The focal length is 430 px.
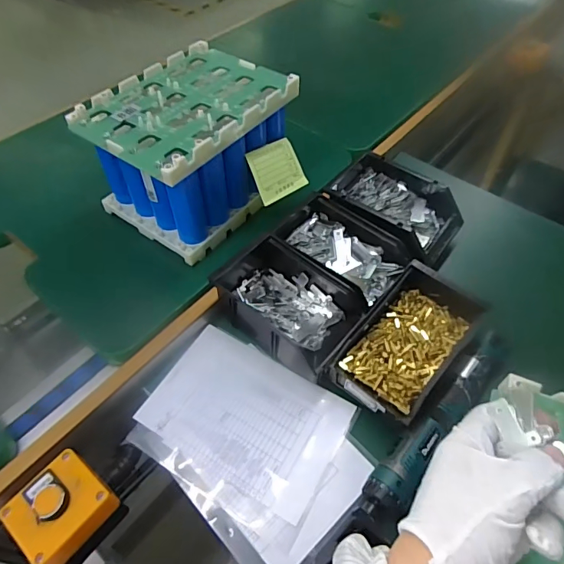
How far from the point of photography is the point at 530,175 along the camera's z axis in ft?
5.964

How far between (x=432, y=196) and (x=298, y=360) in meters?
0.328

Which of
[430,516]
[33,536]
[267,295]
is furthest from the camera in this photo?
[267,295]

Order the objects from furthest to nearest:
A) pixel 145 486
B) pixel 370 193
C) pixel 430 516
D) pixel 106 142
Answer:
pixel 145 486
pixel 370 193
pixel 106 142
pixel 430 516

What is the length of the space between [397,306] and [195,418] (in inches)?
10.84

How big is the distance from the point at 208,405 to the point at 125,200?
1.007 feet

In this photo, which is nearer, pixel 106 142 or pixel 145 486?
pixel 106 142

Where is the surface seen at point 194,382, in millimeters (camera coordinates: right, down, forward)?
(-106, 120, 522)

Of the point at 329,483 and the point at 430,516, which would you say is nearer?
the point at 430,516

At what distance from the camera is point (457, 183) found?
791mm

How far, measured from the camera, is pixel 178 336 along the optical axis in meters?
0.534

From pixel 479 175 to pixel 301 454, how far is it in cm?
120.8

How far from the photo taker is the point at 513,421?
0.917 ft

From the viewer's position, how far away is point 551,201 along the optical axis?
5.931 feet

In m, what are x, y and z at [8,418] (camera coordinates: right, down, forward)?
(-0.310, 0.154, 0.492)

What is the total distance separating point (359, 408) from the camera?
49.6 centimetres

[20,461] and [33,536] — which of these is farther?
[20,461]

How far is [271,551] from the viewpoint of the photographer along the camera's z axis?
41.6cm

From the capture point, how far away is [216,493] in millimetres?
444

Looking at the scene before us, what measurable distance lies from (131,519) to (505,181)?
1857 millimetres

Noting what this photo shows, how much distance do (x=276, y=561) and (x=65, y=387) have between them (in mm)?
310

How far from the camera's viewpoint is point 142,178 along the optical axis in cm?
52.9

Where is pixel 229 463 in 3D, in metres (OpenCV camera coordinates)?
(-0.056, 0.194, 0.462)
